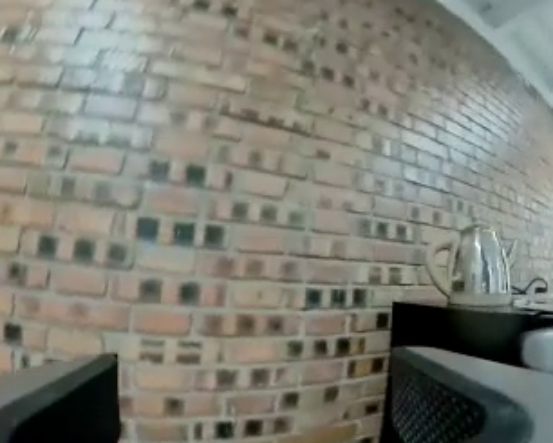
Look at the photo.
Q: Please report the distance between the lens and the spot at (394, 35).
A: I'd estimate 87.2 cm.
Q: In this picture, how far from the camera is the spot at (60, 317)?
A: Approximately 41.2 cm.
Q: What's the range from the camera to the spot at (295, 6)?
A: Approximately 71.5 cm.
